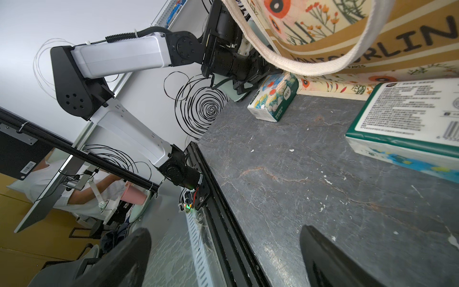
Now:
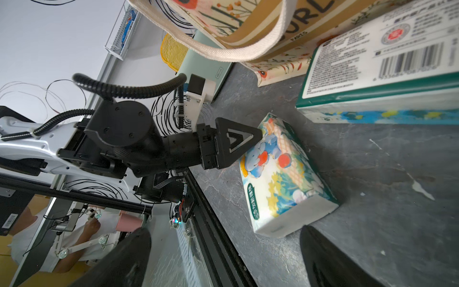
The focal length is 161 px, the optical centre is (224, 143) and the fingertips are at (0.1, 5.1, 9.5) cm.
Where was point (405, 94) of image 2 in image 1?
out of view
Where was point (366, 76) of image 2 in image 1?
[429, 131]
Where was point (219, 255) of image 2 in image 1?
[233, 250]
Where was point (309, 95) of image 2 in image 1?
[363, 129]
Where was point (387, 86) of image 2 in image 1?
[450, 147]
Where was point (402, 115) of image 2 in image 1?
[452, 174]
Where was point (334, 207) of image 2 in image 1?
[363, 237]
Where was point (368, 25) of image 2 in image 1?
[440, 82]
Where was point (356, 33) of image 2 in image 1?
[426, 85]
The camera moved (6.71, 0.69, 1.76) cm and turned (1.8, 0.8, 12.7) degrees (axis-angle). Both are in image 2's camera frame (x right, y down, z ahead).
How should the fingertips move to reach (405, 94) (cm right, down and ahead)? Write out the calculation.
Match in image 1: out of view, so can't triangulate
Depth ≈ 12.2 cm
Right of the camera ≈ 13.8 cm
Down from the camera ≈ -3.5 cm
From the fingertips = (right, down, depth) − fingertips = (13.8, -3.5, 12.2) − (0.1, 5.1, 9.5) = (13.7, -8.6, 2.7) cm
Between the fingers? no
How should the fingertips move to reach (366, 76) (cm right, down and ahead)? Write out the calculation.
Match in image 1: (429, 131)
Lens distortion: small
With the camera's turn undone = (429, 131) rotated by (-1.8, -0.8, -12.7) degrees = (415, 93)
Disparity in x = 415 − 366 = 49 px
Pixels from centre = 415 − 224 = 191 px
Depth = (focal length × move right − pixels from centre × move ahead) / disparity = (161 × 6.71 − 191 × 1.76) / 49 = (1080.31 − 336.16) / 49 = 744.15 / 49 = 15.2 cm
Right of the camera ≈ 13.4 cm
Down from the camera ≈ -5.9 cm
From the fingertips = (right, down, depth) − fingertips = (13.4, -5.9, 15.2) − (0.1, 5.1, 9.5) = (13.3, -11.0, 5.7) cm
Between the fingers? no
